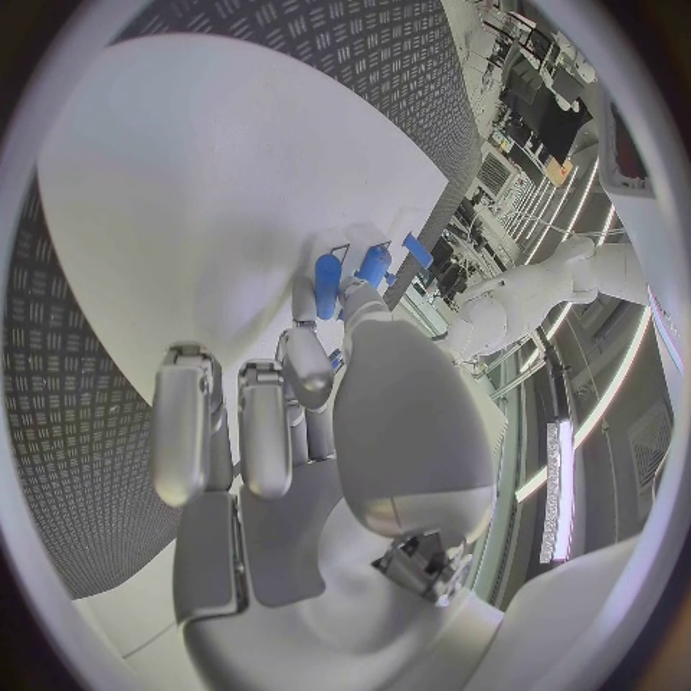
point (278, 313) further from lens than point (199, 271)
Yes or no?
yes

Ranking point (203, 174) and point (403, 140) by distance from the camera, which comes out farther?
point (403, 140)

How far from the camera would you say point (474, 160) is? A rough figure will do.
approx. 0.31 m

I'd like the distance from the camera to point (383, 138). A rough figure will do.
approx. 0.09 m

What's the camera depth reading for point (503, 284)? A rough figure will do.
approx. 0.30 m

What distance separates point (503, 284) from point (383, 138)? A rough figure will do.
approx. 0.37 m

